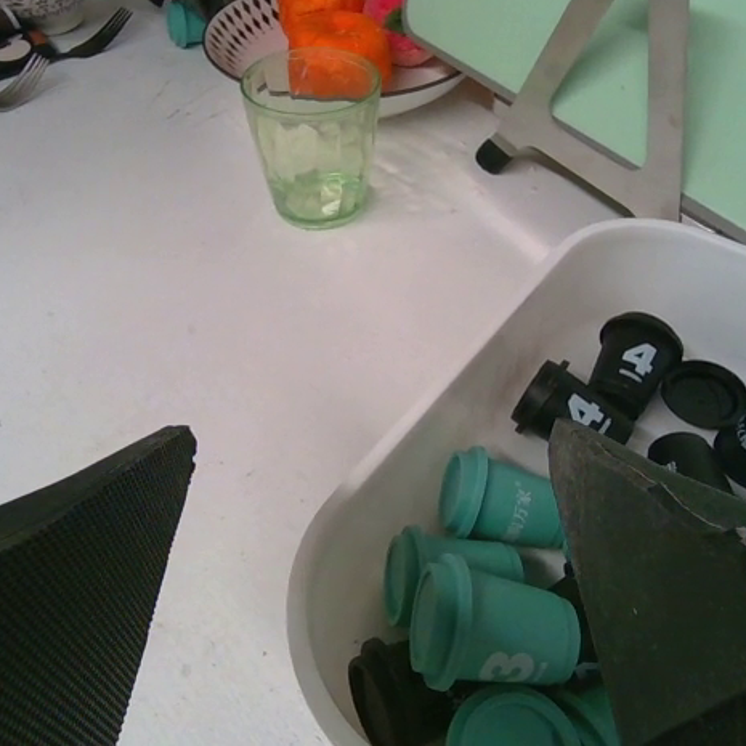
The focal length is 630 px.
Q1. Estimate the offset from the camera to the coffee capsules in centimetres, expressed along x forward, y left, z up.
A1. (16.7, -3.3, -6.7)

